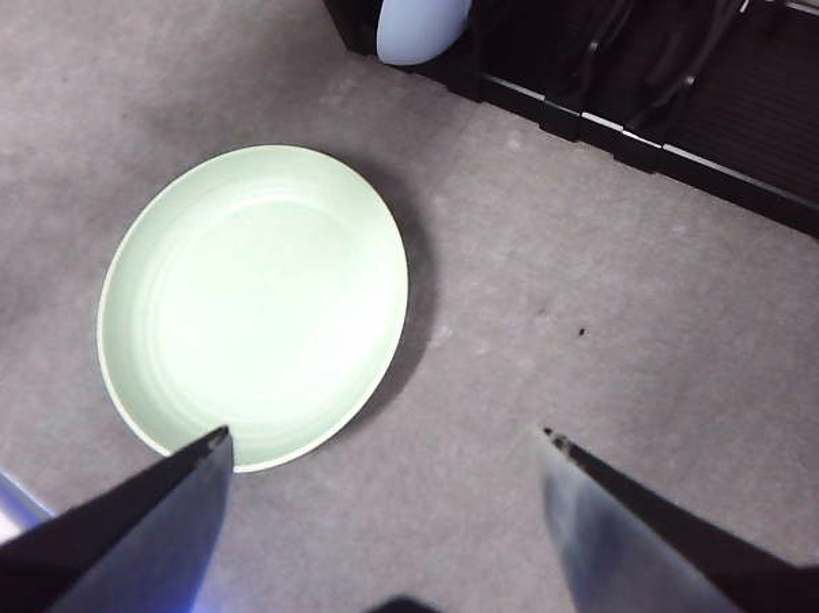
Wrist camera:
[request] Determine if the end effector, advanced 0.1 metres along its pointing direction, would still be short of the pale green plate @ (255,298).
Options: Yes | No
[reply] Yes
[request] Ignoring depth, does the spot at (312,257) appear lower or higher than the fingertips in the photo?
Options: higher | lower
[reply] higher
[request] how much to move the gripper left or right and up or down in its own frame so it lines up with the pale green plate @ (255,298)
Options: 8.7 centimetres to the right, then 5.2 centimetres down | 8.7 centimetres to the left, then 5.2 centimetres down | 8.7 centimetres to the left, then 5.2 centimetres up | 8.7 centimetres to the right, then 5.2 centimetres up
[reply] 8.7 centimetres to the left, then 5.2 centimetres down
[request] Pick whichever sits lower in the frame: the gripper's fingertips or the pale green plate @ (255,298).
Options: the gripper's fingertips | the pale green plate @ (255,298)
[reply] the gripper's fingertips
